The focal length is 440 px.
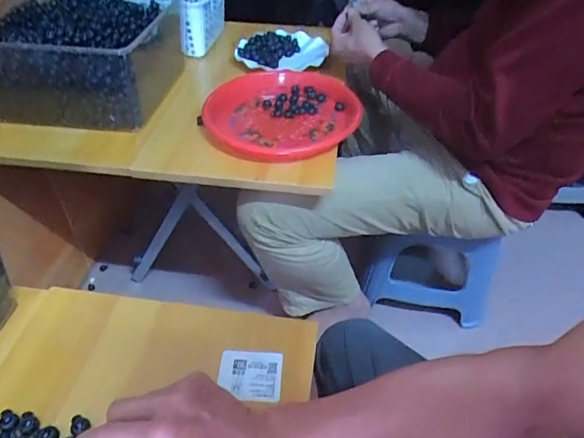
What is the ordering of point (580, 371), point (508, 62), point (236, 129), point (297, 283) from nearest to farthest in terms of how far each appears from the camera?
point (580, 371)
point (508, 62)
point (236, 129)
point (297, 283)

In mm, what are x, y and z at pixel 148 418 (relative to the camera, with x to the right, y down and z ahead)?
(-102, 141, 316)

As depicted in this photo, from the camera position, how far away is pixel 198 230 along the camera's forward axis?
1.023m

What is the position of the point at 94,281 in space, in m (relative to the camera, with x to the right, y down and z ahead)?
(-0.493, 0.155, 1.110)

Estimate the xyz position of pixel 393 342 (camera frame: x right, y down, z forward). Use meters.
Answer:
(0.150, 0.182, 0.655)

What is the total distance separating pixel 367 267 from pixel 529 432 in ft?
2.059

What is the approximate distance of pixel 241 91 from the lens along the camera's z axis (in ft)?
2.632

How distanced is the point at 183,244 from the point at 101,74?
50.6 centimetres

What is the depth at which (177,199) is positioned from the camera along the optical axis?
3.225 ft

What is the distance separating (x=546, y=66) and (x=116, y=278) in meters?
0.999

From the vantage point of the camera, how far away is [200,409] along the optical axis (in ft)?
1.076

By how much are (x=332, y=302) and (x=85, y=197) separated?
23.07 inches

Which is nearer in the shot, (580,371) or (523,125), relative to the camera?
(580,371)

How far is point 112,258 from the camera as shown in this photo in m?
1.136

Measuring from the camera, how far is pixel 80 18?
0.779 meters

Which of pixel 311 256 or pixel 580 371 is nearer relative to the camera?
pixel 580 371

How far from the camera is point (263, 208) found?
26.47 inches

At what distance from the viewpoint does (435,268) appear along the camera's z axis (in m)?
1.224

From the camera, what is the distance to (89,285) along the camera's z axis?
1120 mm

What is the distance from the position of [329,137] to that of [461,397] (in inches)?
17.26

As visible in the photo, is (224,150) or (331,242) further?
(331,242)

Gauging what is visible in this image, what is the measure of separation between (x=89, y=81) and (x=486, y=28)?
1.959 ft

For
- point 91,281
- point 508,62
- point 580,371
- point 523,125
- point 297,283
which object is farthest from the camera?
point 91,281
